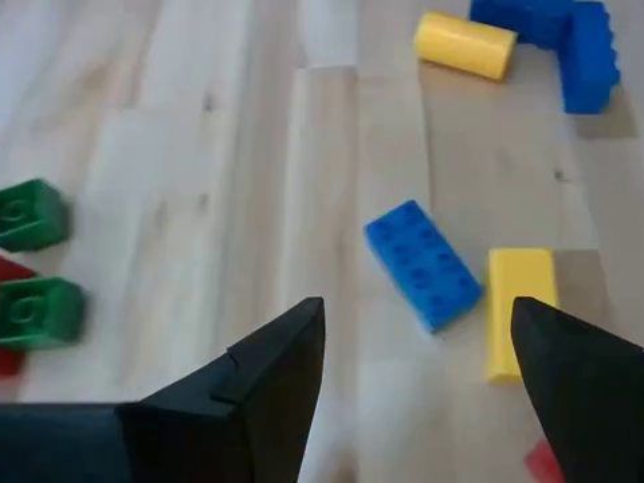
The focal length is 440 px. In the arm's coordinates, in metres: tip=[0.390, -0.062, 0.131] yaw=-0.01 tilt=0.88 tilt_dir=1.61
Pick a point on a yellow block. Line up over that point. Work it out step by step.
Yellow block: at (463, 44)
Going straight down, the gripper lands at: (412, 407)
Error right in the picture: about 0.042 m
Error up in the picture: about 0.215 m
Picture right, in the arm's axes = (cos(yaw), sin(yaw)) = (cos(-0.01), sin(-0.01)) = (1.000, -0.010)
Picture up, in the arm's axes = (-sin(yaw), cos(yaw)) = (0.010, 1.000)
Move = error right * picture right + error up * picture up = 0.042 * (1.000, -0.010) + 0.215 * (0.010, 1.000) = (0.044, 0.215) m
Target = tip + move = (0.390, -0.062) + (0.044, 0.215) = (0.434, 0.153) m
Length of the move = sqrt(0.044^2 + 0.215^2) = 0.219 m
Already lined up (within 0.02 m)? 0.219 >= 0.02, so no
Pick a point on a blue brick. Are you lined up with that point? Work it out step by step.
Blue brick: at (585, 52)
Going straight down, the gripper lands at: (412, 407)
Error right in the picture: about 0.112 m
Error up in the picture: about 0.192 m
Picture right, in the arm's axes = (cos(yaw), sin(yaw)) = (cos(-0.01), sin(-0.01)) = (1.000, -0.010)
Picture up, in the arm's axes = (-sin(yaw), cos(yaw)) = (0.010, 1.000)
Move = error right * picture right + error up * picture up = 0.112 * (1.000, -0.010) + 0.192 * (0.010, 1.000) = (0.114, 0.191) m
Target = tip + move = (0.390, -0.062) + (0.114, 0.191) = (0.504, 0.129) m
Length of the move = sqrt(0.114^2 + 0.191^2) = 0.222 m
Lined up (within 0.02 m)? 0.222 >= 0.02, so no
